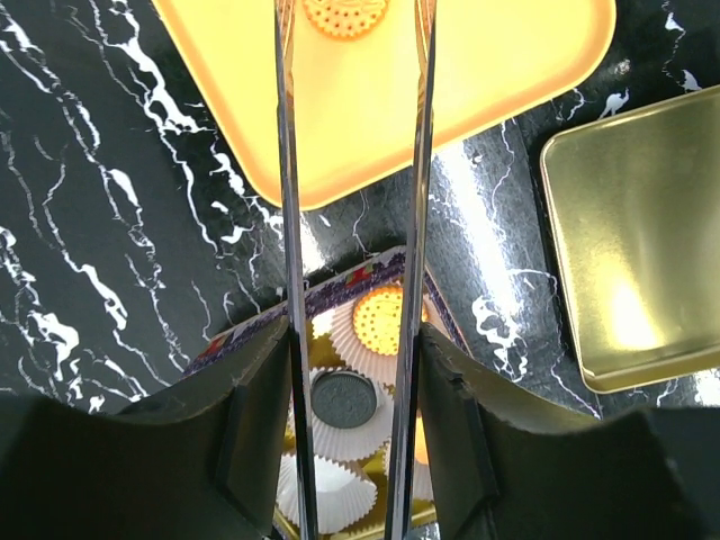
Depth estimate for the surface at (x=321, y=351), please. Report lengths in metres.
around 0.287 m
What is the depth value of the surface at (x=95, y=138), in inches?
around 10.9 in
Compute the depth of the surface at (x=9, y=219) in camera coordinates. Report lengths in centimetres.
around 29.8 cm
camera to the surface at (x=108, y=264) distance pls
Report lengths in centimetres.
around 30.4 cm
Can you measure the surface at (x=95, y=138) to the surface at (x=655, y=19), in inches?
around 13.3 in
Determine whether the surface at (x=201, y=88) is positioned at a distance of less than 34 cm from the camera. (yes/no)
yes
